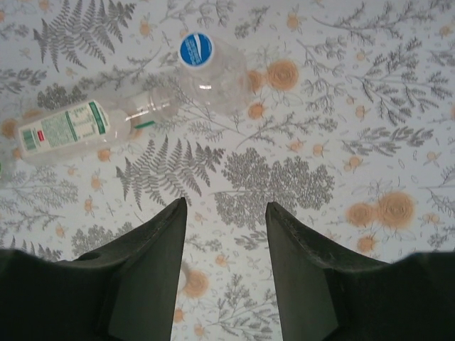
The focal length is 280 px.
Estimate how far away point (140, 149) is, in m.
0.387
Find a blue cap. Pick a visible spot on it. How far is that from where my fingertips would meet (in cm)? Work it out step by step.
Where the fingertips would meet: pixel (225, 205), depth ≈ 14.9 cm
Blue cap: pixel (196, 47), depth ≈ 20.6 cm
Ahead = object depth - fingertip depth = 20.6 - 14.9 = 5.7 cm
Right of the fingertips ≈ -2.2 cm
Down from the fingertips ≈ -10.9 cm
Total distance = sqrt(ahead^2 + right^2 + down^2) = sqrt(5.7^2 + (-2.2)^2 + (-10.9)^2) = 12.5 cm
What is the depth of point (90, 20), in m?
0.384
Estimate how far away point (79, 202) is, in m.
0.404
